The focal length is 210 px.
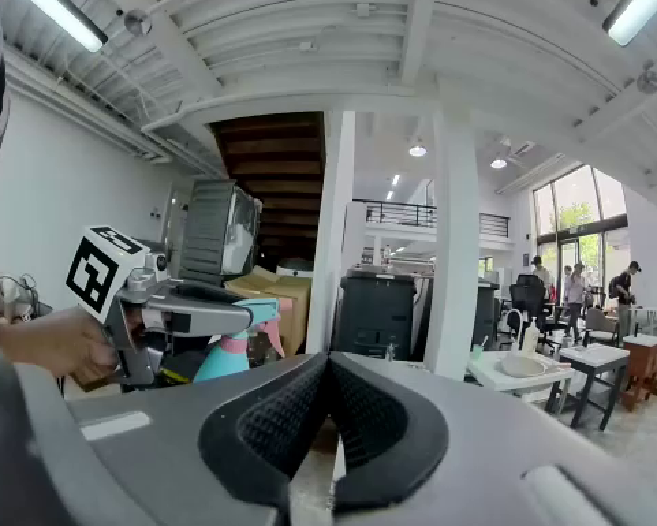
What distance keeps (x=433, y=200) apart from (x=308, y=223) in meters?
6.23

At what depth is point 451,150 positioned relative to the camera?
1.16 meters

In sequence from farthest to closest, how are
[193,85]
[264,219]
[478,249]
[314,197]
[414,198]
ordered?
[414,198] > [264,219] > [314,197] > [193,85] > [478,249]

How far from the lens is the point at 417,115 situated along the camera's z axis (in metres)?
1.41

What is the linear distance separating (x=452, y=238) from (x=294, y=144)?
1.84 meters

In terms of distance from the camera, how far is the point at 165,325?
165 millimetres

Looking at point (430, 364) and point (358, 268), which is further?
point (358, 268)

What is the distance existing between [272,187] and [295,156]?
1.794ft

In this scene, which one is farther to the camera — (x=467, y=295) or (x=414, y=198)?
(x=414, y=198)

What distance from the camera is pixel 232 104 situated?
4.753 feet

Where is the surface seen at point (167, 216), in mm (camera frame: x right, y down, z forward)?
(-2589, -709, 2762)

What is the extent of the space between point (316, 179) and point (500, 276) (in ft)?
22.99

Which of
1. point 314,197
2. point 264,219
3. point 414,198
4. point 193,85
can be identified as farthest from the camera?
point 414,198

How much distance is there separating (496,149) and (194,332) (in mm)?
7740

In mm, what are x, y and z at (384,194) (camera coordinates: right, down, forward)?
(1903, -2303, 6595)

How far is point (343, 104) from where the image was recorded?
1.42m

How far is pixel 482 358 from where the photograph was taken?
3.973 ft

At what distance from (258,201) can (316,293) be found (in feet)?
4.12

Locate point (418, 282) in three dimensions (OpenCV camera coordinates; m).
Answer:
(0.885, 0.196, 1.929)

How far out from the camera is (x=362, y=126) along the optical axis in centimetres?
548.6

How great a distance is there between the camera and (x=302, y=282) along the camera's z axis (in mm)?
1680

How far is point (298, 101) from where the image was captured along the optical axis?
143.2 centimetres

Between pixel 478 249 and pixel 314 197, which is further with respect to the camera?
pixel 314 197
